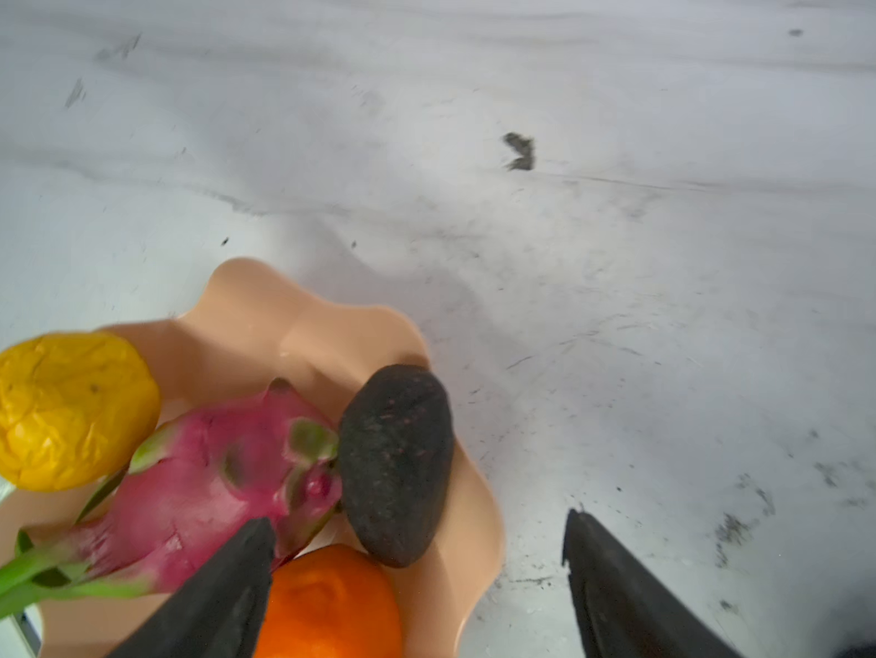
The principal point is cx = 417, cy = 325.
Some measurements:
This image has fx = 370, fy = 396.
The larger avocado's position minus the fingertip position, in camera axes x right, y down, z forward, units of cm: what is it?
(-0.6, -0.6, 5.5)
